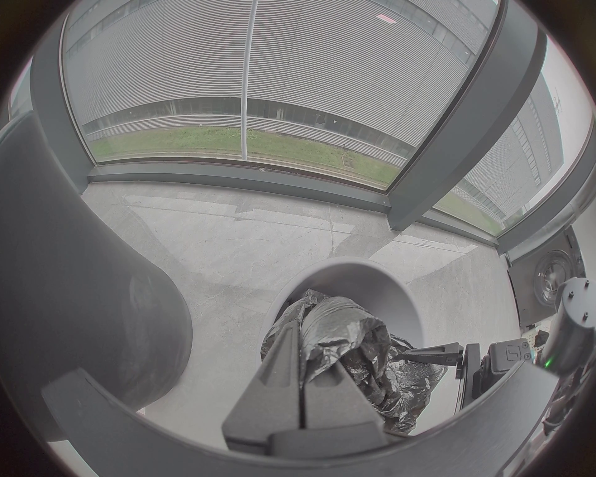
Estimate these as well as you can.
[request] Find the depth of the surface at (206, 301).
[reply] The depth is 34.5 centimetres.
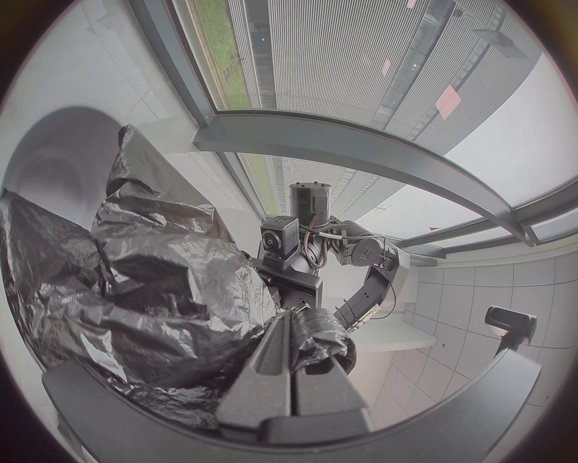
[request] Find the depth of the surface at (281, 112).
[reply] The depth is 50.3 centimetres.
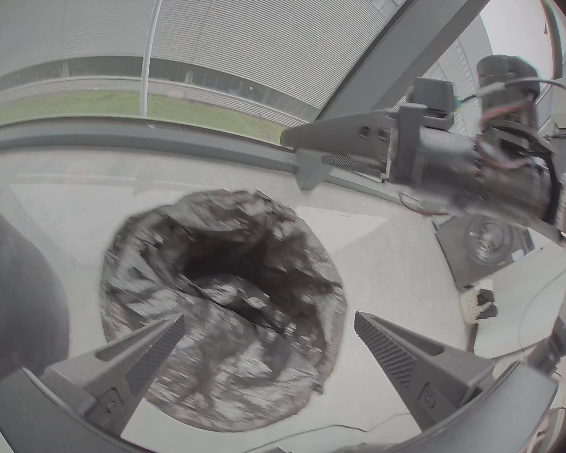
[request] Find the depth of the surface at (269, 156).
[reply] The depth is 61.2 centimetres.
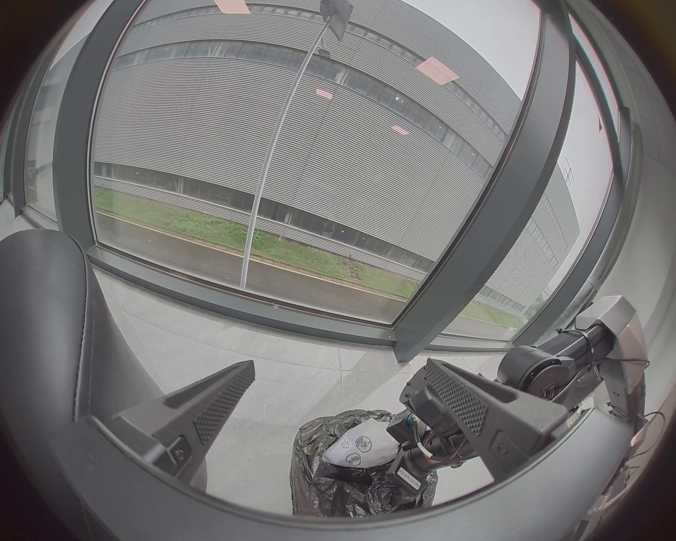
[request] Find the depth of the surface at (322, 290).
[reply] The depth is 66.1 centimetres.
